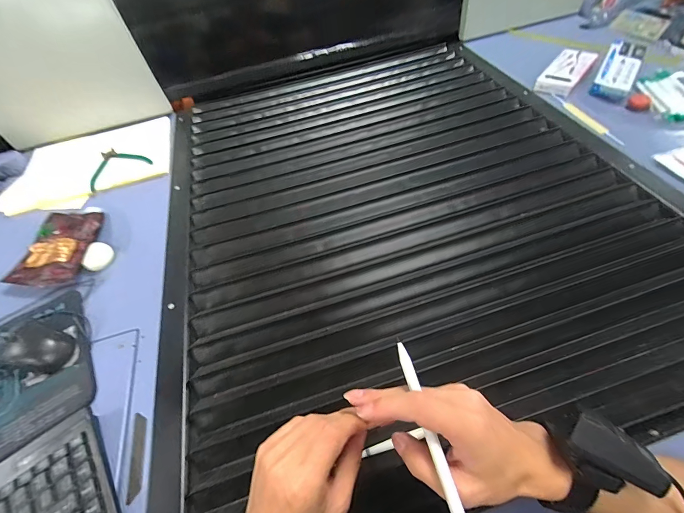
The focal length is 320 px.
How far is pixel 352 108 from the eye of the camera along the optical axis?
2.546 ft

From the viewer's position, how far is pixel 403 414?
9.20 inches

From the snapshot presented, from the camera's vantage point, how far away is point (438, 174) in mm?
567

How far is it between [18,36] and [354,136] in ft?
2.443

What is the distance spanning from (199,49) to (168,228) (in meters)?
1.347

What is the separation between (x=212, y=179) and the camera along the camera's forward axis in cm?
64.1

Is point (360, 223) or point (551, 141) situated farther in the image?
point (551, 141)

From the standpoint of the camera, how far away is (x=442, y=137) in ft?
2.143

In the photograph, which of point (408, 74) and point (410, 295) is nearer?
point (410, 295)

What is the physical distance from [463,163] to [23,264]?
780mm

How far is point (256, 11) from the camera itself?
1.432 meters

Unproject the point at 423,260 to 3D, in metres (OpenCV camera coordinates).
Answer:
(0.127, 0.006, 0.498)

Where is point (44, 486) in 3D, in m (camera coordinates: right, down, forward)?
(-0.294, 0.228, 0.316)

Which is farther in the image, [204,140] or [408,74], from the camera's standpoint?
[408,74]

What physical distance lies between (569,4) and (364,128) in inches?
26.22

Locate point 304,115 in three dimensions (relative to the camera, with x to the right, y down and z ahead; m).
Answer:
(-0.090, -0.338, 0.764)

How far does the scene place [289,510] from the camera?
0.231 meters

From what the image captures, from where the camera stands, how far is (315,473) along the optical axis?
0.765 feet

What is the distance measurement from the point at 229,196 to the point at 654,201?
0.707 m

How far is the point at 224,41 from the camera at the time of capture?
1.484m

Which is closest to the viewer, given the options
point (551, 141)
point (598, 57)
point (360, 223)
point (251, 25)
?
point (360, 223)

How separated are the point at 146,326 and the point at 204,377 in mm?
123

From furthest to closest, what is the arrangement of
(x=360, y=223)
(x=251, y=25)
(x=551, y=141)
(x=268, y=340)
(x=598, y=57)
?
(x=251, y=25) > (x=598, y=57) > (x=551, y=141) > (x=360, y=223) > (x=268, y=340)
